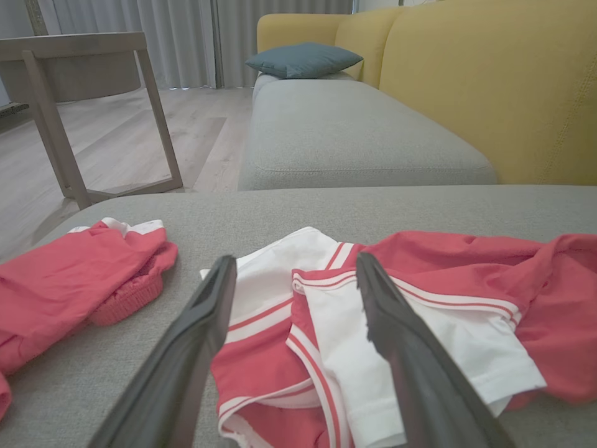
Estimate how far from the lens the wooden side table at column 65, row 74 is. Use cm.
Somewhere near 76.5 centimeters.
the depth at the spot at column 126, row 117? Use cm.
Approximately 231.0 centimeters.
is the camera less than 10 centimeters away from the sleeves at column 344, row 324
No.
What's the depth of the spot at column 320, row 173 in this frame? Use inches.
24.3 inches.
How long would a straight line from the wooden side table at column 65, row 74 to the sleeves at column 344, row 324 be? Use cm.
I get 96.1 centimeters.
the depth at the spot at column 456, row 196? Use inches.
It's roughly 16.8 inches from the lens.
